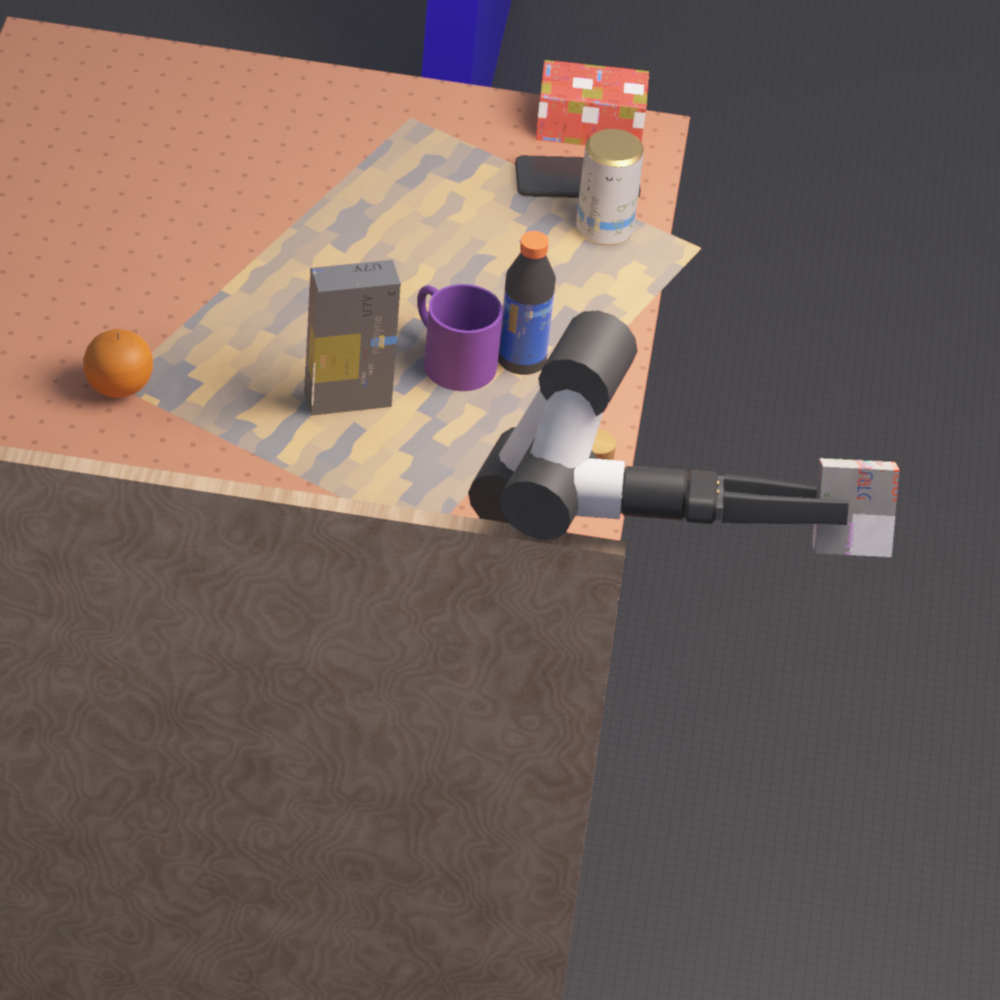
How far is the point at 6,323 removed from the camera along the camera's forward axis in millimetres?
3826

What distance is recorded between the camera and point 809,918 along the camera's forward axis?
4.292 meters

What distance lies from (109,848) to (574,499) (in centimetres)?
77.2

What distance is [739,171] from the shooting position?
17.498 feet

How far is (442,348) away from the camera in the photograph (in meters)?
3.769

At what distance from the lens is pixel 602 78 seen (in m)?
4.117

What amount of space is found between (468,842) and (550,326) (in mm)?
564

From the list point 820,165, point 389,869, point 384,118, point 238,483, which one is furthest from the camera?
point 820,165

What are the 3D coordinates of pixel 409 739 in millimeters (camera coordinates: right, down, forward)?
(-94, 248, 3632)

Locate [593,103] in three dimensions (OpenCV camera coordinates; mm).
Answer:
(109, -461, 4083)

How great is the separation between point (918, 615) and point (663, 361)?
1.901 ft

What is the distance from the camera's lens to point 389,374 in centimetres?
374.1

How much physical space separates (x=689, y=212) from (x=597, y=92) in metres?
1.170

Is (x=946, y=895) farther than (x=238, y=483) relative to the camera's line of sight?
Yes

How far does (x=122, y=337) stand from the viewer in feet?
12.209

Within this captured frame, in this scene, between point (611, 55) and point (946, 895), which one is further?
point (611, 55)

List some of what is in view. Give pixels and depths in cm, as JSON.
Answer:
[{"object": "bottle", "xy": [527, 307], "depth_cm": 376.2}, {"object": "can", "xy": [609, 186], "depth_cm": 393.5}]

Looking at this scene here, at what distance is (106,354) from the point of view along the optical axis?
12.166 ft
